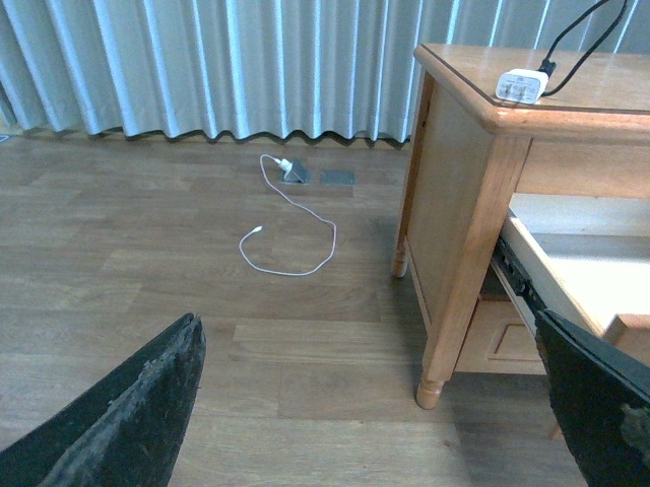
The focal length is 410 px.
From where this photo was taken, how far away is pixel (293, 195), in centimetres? 136.0 centimetres.
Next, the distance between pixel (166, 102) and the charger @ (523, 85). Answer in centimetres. My estimate is 159.5 centimetres.
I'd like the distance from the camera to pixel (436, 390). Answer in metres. Approximately 0.650 metres.
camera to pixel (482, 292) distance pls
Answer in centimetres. Approximately 52.1 centimetres.
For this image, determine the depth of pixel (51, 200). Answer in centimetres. The camera is 129.0 centimetres from pixel (51, 200).
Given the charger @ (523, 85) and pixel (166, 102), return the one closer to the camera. The charger @ (523, 85) is in front.
